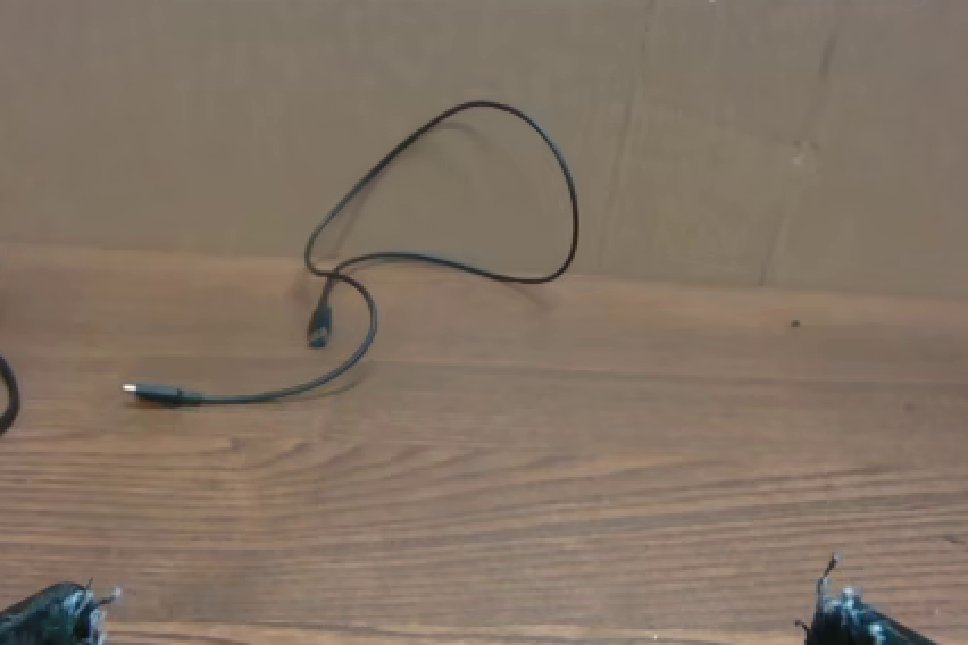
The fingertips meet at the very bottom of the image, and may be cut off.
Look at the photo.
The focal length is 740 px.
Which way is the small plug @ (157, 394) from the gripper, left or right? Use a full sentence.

Aligning the TCP with the small plug @ (157, 394) requires a shift to the left.

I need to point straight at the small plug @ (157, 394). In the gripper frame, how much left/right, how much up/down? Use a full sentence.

To line the gripper up with the small plug @ (157, 394) in its own frame, it should move 0.174 m left and 0.124 m down.

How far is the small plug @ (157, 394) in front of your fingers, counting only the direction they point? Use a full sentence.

The forward offset of the small plug @ (157, 394) from the gripper's fingertips along the approach axis is 0.298 m.

